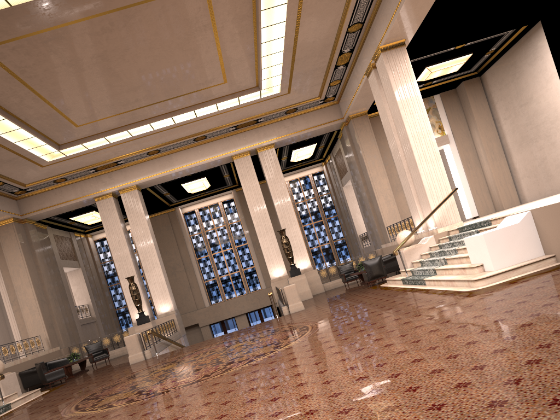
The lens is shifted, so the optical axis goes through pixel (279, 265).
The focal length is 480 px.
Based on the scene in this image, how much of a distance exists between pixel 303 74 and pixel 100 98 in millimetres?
6546

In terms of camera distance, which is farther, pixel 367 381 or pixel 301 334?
pixel 301 334

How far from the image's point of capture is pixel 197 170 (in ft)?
65.9

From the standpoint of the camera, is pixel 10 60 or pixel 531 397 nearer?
pixel 531 397

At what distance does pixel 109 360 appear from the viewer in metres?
18.0

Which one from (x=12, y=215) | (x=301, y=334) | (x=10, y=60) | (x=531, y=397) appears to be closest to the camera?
(x=531, y=397)

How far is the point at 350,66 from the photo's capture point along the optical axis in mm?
16375

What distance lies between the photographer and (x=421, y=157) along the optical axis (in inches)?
521

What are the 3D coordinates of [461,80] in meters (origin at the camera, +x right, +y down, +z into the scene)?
(7.22, -7.35, 19.12)

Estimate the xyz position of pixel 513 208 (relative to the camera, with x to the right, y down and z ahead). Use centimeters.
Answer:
(758, -184, 1565)

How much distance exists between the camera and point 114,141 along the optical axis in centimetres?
1675

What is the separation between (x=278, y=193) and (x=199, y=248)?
8.64 m

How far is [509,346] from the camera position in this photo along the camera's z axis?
13.7 feet

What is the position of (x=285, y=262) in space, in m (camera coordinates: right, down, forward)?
(0.28, -0.14, 26.20)

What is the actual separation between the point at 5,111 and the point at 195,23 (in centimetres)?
563

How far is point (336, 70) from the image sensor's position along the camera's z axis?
1633cm

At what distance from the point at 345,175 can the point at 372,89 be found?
828 centimetres

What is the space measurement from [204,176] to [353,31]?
33.7 ft

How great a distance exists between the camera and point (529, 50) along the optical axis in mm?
16023

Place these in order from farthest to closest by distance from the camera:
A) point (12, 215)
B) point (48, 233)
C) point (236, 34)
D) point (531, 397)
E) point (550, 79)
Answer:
1. point (48, 233)
2. point (12, 215)
3. point (550, 79)
4. point (236, 34)
5. point (531, 397)

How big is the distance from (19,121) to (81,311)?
37.9 feet

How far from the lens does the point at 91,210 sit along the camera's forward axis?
855 inches

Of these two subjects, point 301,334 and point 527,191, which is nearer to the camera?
point 301,334
